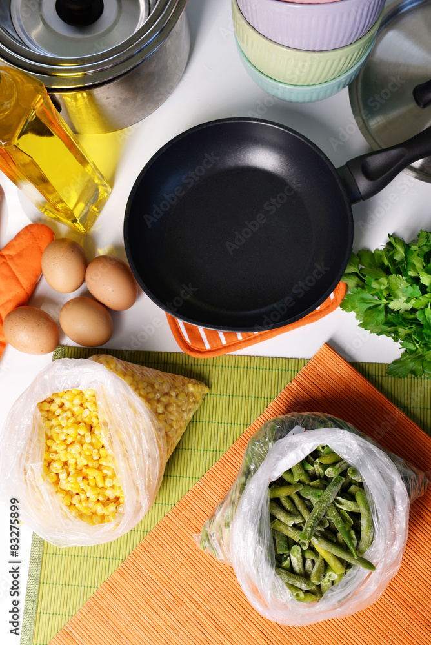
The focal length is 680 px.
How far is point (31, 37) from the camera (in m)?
0.606
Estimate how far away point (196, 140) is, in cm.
63.8
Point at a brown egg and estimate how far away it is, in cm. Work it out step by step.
Pixel: (111, 282)
Endpoints: (93, 259), (130, 306)
Span in the image = √((130 - 93)² + (306 - 259)²) = 60 px
Physical span ≈ 5.5 cm
Depth = focal length · physical span / span in the image = 680 · 5.5 / 60 = 62.3 cm
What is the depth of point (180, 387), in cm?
63.8
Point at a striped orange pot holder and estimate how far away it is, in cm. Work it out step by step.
Pixel: (242, 339)
Endpoints: (179, 344), (340, 302)
Span in the image = √((340 - 179)² + (344 - 302)²) = 166 px
Physical span ≈ 15.8 cm
Depth = focal length · physical span / span in the image = 680 · 15.8 / 166 = 64.7 cm
